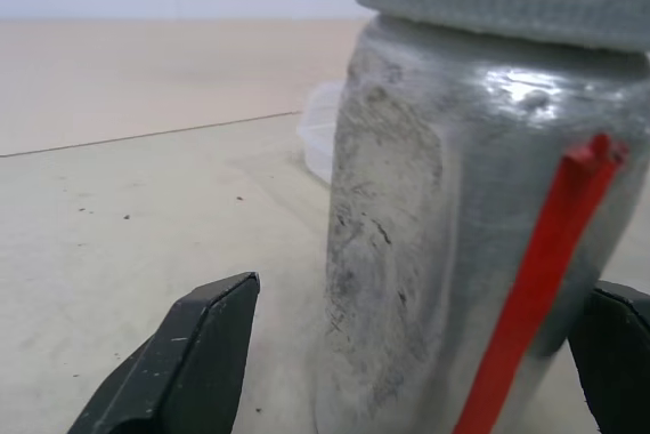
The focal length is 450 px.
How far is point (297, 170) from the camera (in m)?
0.246
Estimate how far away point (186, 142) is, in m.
0.265
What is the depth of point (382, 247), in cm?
7.3
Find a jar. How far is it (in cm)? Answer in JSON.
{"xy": [479, 272], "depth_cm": 6.4}
